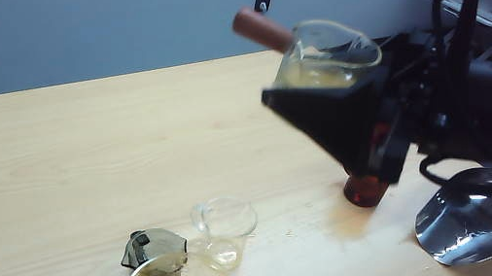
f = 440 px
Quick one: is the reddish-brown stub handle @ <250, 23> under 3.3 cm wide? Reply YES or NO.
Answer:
YES
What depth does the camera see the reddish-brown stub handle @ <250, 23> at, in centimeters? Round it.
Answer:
32 cm
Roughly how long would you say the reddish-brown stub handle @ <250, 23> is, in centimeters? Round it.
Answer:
5 cm
